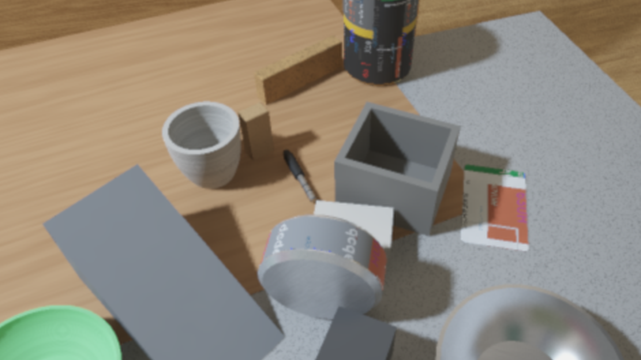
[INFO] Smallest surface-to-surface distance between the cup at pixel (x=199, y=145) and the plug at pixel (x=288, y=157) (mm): 40 millimeters
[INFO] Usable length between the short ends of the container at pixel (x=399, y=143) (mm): 70 millimeters
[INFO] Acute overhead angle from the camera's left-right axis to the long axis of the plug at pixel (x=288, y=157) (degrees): 66 degrees
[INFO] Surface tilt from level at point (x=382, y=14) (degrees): 90 degrees
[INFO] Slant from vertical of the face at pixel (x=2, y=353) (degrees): 47 degrees
